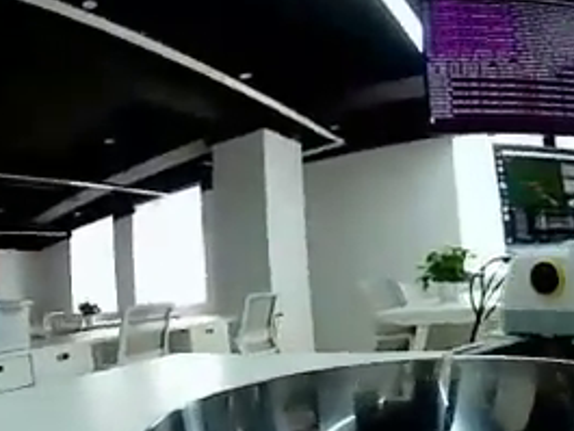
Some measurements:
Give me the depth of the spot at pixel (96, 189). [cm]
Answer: 574.6 cm.
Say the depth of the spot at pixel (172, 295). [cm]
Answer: 545.8 cm.
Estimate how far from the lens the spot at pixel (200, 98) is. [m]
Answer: 4.042 m.
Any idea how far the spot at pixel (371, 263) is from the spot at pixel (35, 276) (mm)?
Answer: 5117 mm.
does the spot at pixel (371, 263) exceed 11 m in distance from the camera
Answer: No.
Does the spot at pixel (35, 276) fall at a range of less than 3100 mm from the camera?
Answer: No.
